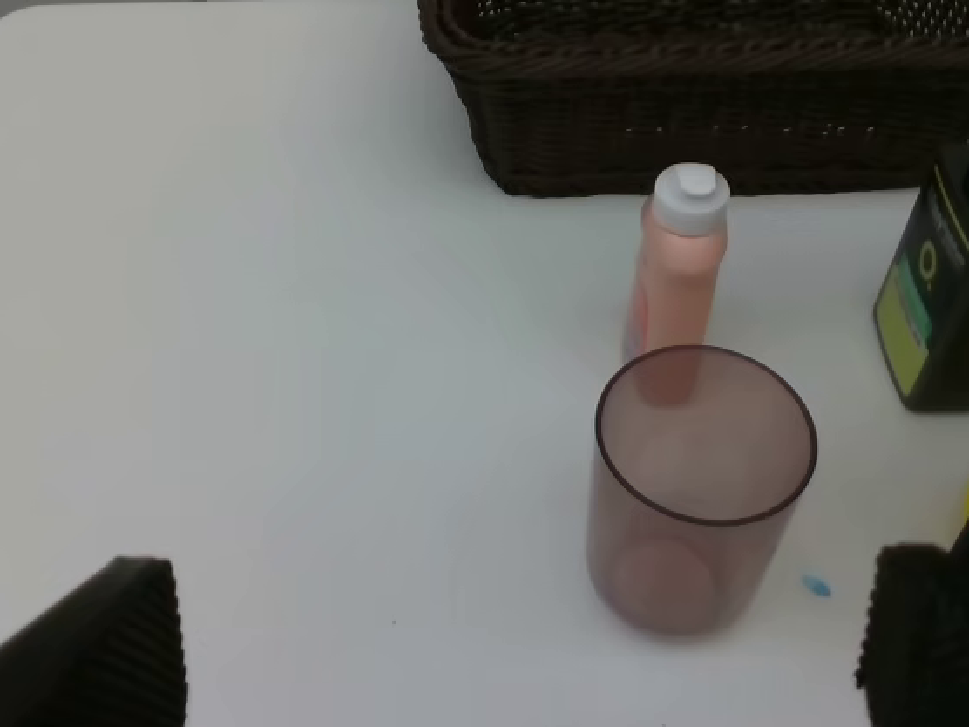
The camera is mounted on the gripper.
Operator: The dark green bottle remains still. In the picture, must the dark basket at column 713, row 129 travel down or up to get to it?
[A] up
[B] down
Robot: [B] down
Operator: right or left: the cup position relative to gripper in the photo?
[A] left
[B] right
Robot: [B] right
Operator: Would the gripper's fingertips be short of the cup after a 0.41 meters push forward?
[A] Yes
[B] No
Robot: [B] No
